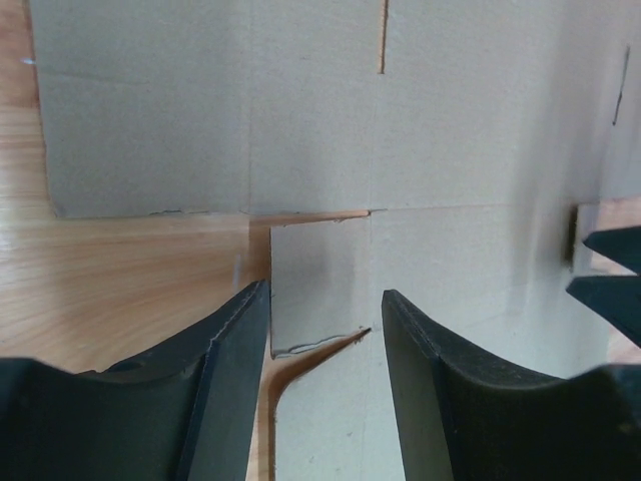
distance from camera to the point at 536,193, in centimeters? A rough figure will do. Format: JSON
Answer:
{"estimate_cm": 27}
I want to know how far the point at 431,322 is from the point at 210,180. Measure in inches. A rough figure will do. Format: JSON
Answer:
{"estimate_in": 3}
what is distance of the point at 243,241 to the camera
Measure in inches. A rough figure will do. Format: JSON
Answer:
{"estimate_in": 6}
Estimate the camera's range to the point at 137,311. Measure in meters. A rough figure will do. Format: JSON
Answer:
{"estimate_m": 0.13}
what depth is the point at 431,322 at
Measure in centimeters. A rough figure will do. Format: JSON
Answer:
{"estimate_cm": 11}
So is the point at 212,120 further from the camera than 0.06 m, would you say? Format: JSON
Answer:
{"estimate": true}
